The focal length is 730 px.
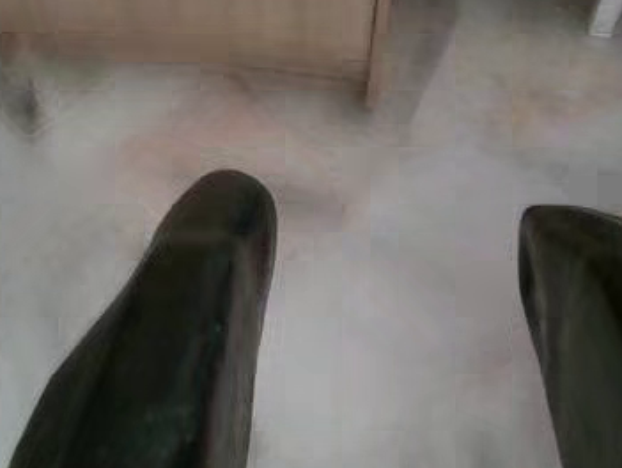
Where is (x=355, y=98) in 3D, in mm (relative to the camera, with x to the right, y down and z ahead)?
(67, -201, 1062)

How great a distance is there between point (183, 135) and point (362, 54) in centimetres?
26.9

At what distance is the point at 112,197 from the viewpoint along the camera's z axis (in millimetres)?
933

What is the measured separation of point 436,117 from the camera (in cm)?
104.3

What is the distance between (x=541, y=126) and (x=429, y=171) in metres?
0.200

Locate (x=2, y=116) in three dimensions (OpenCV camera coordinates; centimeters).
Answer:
(-42.1, -16.3, 100.4)

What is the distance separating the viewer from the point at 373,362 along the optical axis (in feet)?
2.694

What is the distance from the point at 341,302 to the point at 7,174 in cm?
46.0

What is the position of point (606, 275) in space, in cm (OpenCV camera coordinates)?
(3.0, 0.4, 7.3)

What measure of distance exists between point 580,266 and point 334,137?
943 mm

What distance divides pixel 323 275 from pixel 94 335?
812mm

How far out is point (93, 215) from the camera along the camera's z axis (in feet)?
3.005

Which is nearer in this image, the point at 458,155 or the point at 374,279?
the point at 374,279

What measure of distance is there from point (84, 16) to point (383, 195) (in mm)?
471

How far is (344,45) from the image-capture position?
0.953 metres

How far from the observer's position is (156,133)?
1.000 meters

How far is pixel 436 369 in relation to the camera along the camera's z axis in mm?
819

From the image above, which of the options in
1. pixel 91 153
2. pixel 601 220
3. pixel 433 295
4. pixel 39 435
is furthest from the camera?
pixel 91 153

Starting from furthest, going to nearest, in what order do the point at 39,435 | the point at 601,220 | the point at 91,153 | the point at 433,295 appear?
the point at 91,153 > the point at 433,295 > the point at 601,220 > the point at 39,435

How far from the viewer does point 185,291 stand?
2.73 inches

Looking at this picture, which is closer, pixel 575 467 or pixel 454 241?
pixel 575 467

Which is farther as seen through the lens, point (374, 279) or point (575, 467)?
point (374, 279)

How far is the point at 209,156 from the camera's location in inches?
38.62
